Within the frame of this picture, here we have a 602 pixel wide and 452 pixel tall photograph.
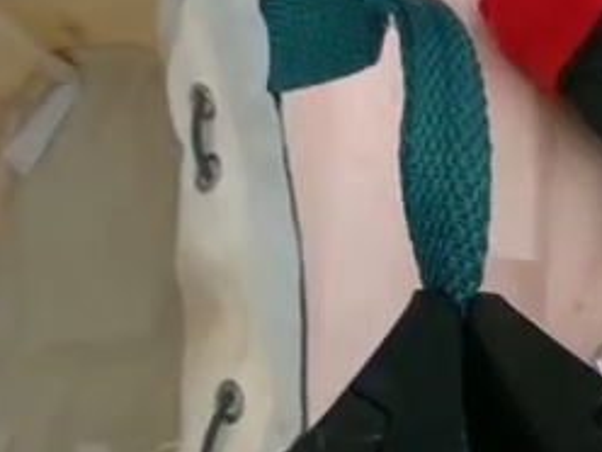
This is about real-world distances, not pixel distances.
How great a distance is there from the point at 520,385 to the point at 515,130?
0.973 feet

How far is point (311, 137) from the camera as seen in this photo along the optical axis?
0.35 meters

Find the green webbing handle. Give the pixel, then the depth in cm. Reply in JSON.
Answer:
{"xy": [447, 251], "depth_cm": 10.6}

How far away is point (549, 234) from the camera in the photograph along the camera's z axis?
339 mm

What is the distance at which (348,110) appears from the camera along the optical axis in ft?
1.16

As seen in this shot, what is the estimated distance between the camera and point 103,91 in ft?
1.10

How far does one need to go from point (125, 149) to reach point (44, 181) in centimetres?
3.3

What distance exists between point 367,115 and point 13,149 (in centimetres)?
14.7

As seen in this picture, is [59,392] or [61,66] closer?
[59,392]

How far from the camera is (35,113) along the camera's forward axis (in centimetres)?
32.8

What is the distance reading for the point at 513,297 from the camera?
32.8 centimetres

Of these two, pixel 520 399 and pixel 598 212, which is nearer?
pixel 520 399

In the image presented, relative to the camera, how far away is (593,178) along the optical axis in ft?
1.15

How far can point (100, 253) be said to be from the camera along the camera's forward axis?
1.033 feet

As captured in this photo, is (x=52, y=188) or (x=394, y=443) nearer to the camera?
(x=394, y=443)

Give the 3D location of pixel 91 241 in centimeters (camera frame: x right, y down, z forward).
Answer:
(-8.0, 0.6, 31.6)

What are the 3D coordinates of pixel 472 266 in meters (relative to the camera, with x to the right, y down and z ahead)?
(0.023, 0.005, 0.105)

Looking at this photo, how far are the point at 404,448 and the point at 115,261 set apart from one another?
262 mm
